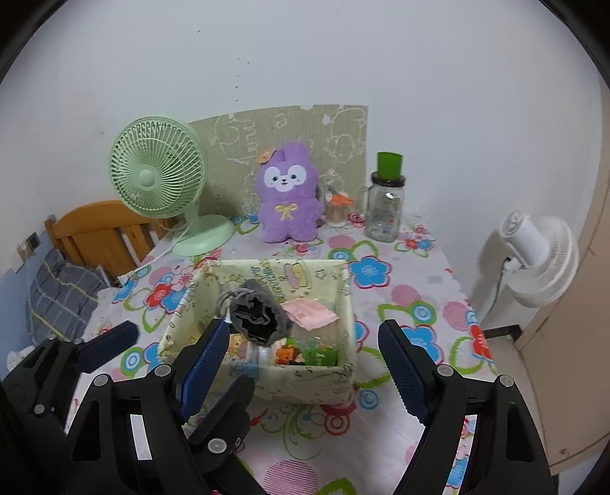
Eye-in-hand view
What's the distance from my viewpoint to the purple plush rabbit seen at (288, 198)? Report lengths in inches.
That's 18.6 inches.
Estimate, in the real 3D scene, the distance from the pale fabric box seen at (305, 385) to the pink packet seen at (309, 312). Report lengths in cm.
Best guess: 8.9 centimeters.
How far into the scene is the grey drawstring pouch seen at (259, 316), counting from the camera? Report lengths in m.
I'd estimate 0.239 meters.
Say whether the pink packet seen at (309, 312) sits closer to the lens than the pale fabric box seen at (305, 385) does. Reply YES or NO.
NO
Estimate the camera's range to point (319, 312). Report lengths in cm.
25.8 centimeters or so.
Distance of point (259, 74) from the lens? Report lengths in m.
Looks like 0.404 meters.
